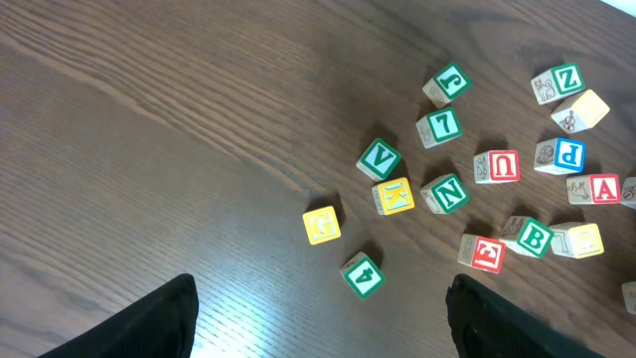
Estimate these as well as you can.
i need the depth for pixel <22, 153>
roughly 0.329 meters

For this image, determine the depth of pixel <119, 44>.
roughly 0.344 meters

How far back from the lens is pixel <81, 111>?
roughly 0.335 meters

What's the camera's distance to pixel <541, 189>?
roughly 0.346 meters

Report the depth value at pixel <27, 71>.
roughly 0.337 meters

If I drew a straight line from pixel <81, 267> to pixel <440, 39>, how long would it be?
roughly 0.447 meters

